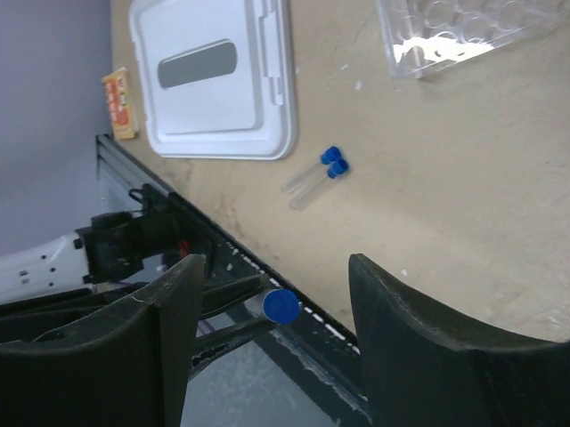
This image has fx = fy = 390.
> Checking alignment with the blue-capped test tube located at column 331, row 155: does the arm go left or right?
Right.
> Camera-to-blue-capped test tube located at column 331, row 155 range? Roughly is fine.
14 inches.
